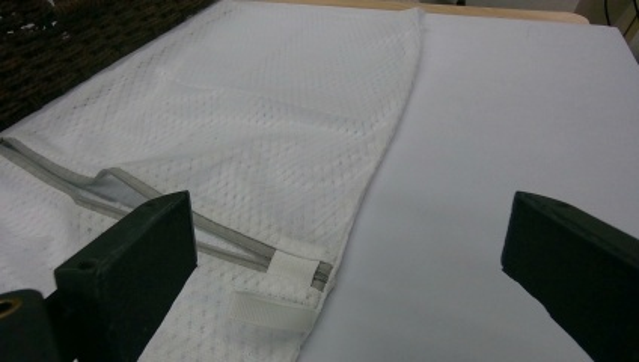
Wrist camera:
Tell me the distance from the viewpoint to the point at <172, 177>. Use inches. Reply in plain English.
Relative to the camera, the point at <172, 177> sits at a depth of 8.4 inches.
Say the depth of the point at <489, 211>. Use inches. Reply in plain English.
The point at <489, 211> sits 7.1 inches from the camera.
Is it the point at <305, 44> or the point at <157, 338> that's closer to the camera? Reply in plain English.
Of the two, the point at <305, 44> and the point at <157, 338>, the one nearest the camera is the point at <157, 338>.
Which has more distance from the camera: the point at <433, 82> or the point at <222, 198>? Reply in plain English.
Between the point at <222, 198> and the point at <433, 82>, the more distant from the lens is the point at <433, 82>.
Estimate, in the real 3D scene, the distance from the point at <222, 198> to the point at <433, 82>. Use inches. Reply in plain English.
The actual distance between the point at <222, 198> and the point at <433, 82> is close to 7.7 inches.
